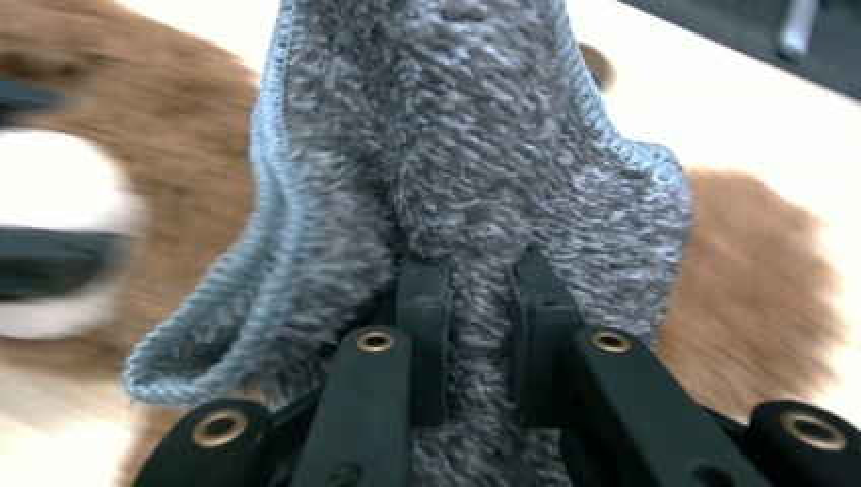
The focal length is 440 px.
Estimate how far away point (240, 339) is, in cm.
9.1
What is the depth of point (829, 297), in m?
0.25
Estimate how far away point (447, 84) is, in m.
0.08
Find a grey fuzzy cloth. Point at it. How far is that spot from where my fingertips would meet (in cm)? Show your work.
Where the fingertips would meet: pixel (464, 269), depth ≈ 11.2 cm
Grey fuzzy cloth: pixel (441, 147), depth ≈ 8.5 cm
Ahead = object depth - fingertip depth = 8.5 - 11.2 = -2.7 cm
Right of the fingertips ≈ -0.7 cm
Down from the fingertips ≈ -2.5 cm
Total distance = sqrt(ahead^2 + right^2 + down^2) = sqrt((-2.7)^2 + (-0.7)^2 + (-2.5)^2) = 3.7 cm
